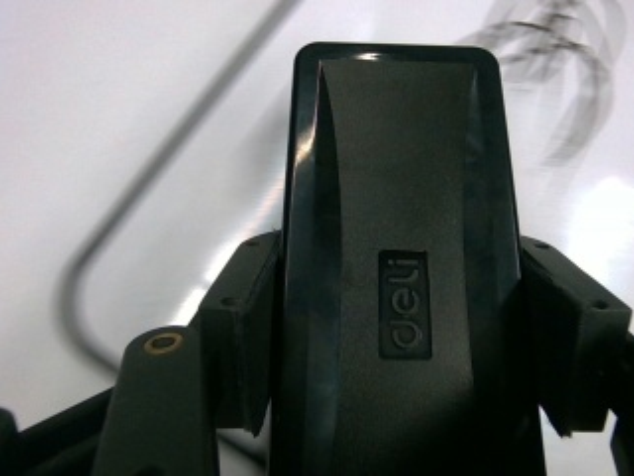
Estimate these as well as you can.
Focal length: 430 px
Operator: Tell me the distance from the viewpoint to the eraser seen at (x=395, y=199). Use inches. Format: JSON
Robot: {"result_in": 3.2}
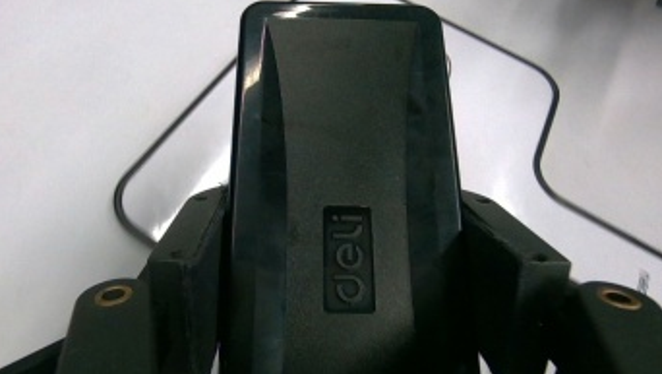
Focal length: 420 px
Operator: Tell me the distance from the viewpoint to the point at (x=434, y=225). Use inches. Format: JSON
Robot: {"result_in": 3.2}
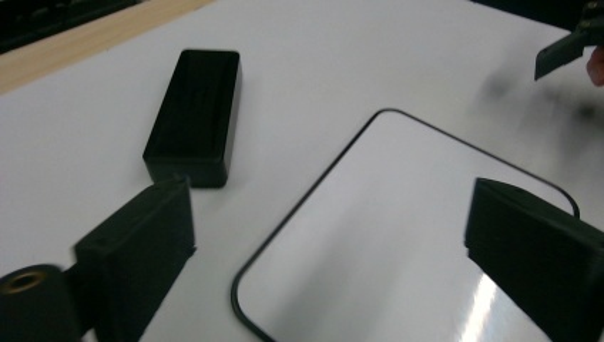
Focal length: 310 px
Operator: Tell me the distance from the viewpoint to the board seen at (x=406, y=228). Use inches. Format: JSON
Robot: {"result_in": 7.9}
